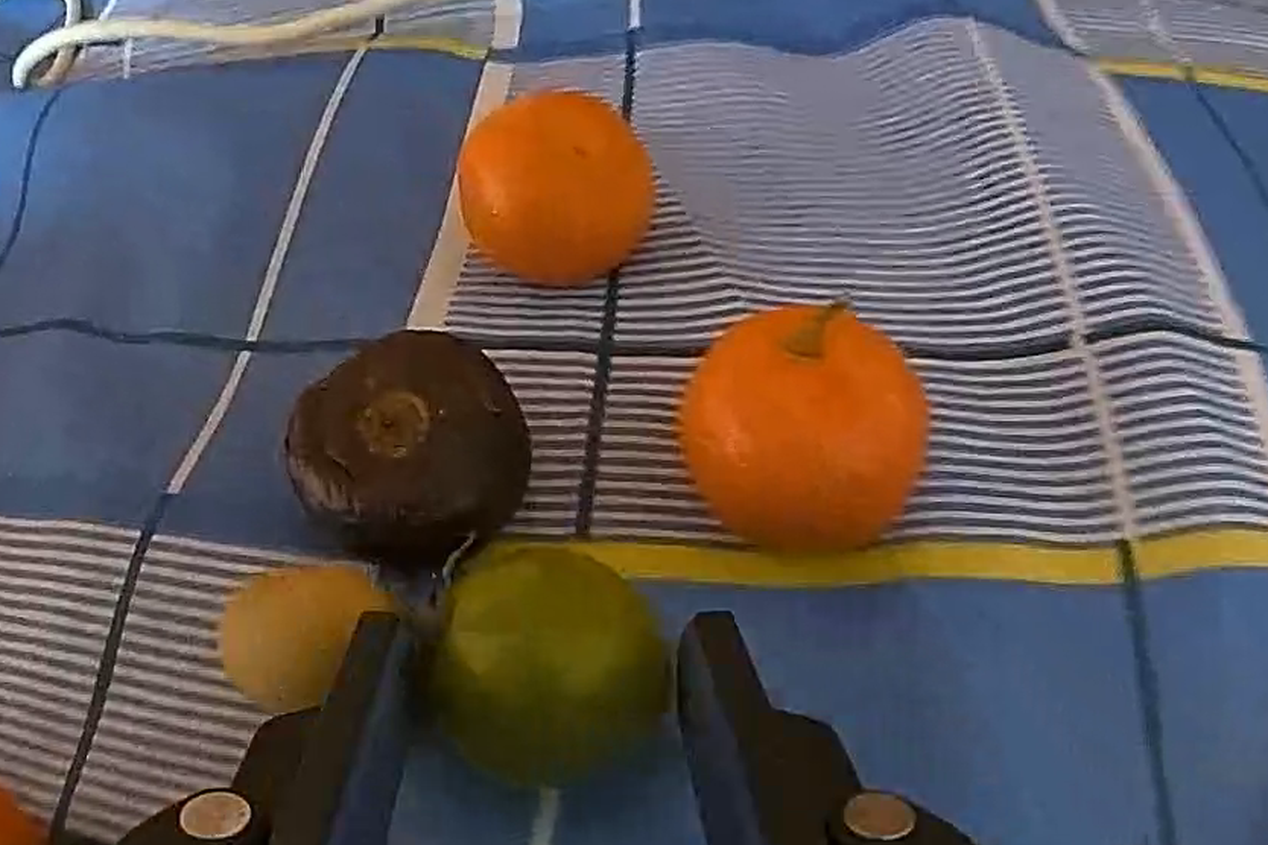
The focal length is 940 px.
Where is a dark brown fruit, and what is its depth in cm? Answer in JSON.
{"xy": [408, 449], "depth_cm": 14.2}
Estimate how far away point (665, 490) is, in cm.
15.3
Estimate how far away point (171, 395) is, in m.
0.181
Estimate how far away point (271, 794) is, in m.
0.081
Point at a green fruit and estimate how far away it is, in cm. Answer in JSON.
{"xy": [551, 674], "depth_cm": 10.6}
